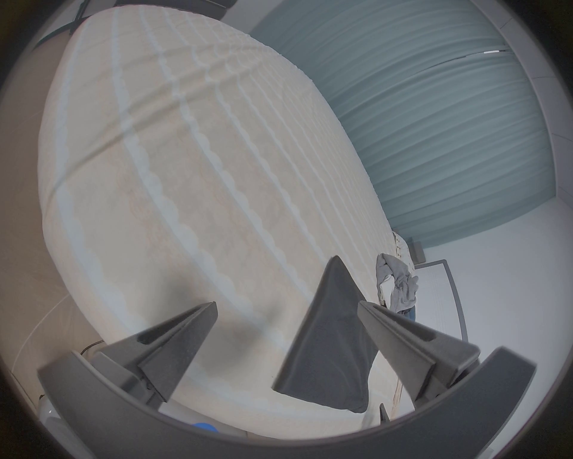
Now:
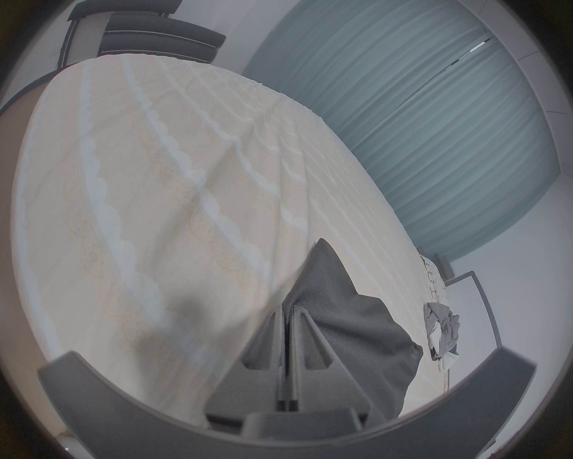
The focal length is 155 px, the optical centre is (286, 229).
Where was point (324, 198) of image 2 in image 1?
[257, 93]
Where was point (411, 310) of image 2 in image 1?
[352, 235]
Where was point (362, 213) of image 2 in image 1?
[307, 130]
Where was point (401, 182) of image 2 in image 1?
[385, 157]
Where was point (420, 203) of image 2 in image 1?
[401, 181]
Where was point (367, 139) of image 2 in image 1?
[357, 110]
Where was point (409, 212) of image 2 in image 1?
[389, 188]
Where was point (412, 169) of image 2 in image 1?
[398, 146]
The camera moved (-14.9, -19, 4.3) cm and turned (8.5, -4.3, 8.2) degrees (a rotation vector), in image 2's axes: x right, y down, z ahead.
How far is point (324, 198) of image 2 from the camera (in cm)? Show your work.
Match in image 1: (257, 93)
Lens distortion: too large to triangulate
Estimated depth ~ 27.2 cm
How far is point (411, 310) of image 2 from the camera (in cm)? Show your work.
Match in image 1: (352, 235)
Lens distortion: too large to triangulate
Estimated depth ~ 34.1 cm
